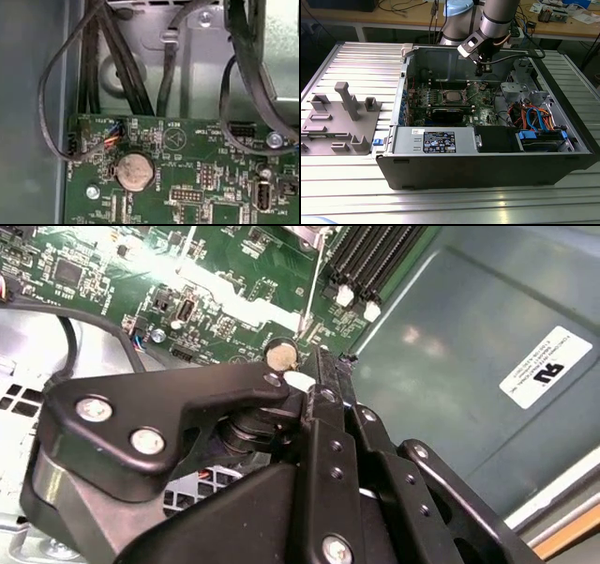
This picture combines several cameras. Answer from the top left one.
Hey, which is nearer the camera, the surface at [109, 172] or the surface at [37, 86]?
the surface at [37, 86]
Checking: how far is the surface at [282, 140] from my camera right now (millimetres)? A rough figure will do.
about 227 millimetres
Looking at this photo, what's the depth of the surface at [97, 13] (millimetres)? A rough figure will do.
about 243 millimetres
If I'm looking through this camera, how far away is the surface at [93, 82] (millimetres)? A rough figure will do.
about 256 millimetres
